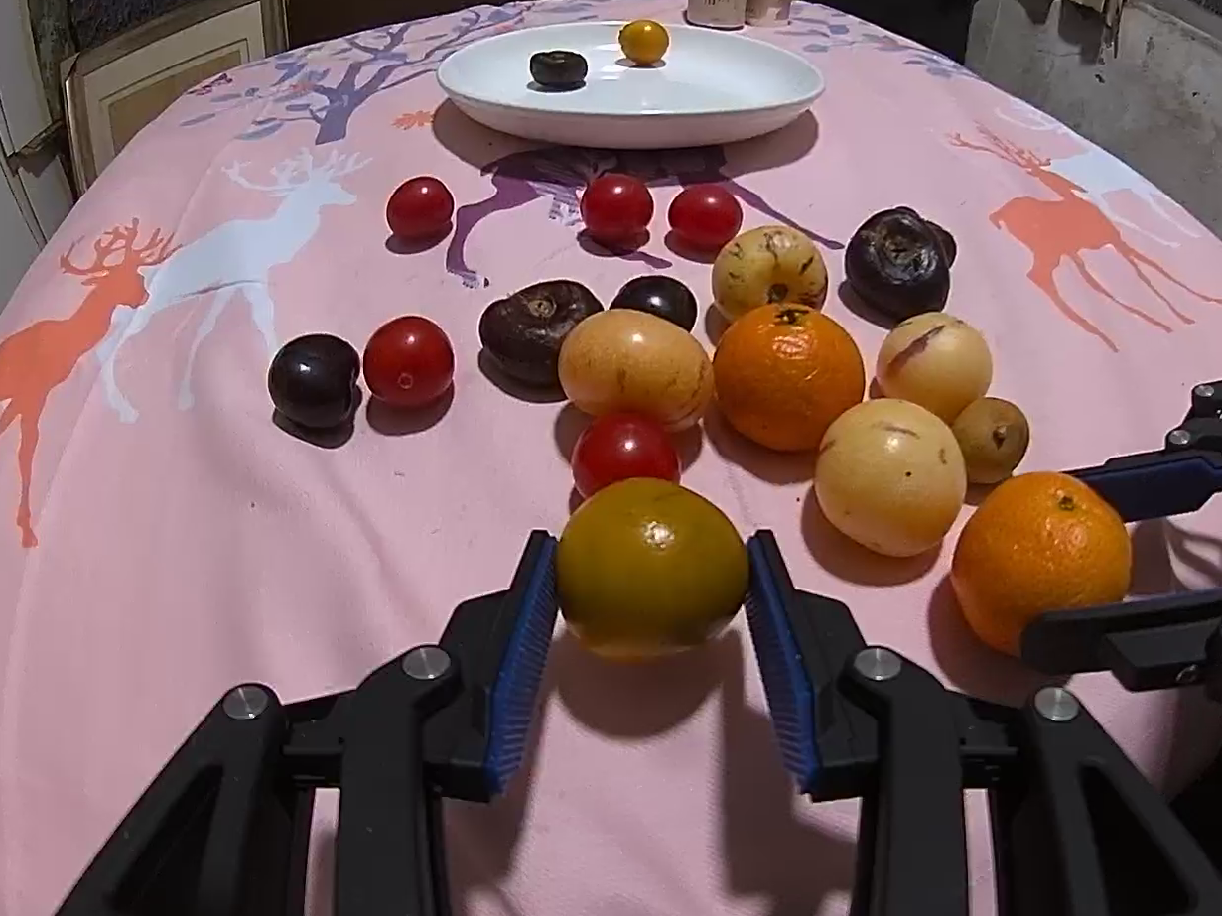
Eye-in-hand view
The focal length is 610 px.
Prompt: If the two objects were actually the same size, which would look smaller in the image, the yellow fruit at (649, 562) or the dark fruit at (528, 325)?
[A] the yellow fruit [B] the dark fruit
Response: [B] the dark fruit

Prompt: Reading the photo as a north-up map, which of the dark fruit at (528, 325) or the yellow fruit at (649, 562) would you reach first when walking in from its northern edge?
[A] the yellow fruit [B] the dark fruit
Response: [B] the dark fruit

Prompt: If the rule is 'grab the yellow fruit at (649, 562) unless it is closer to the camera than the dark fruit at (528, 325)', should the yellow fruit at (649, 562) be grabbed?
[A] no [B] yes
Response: [A] no

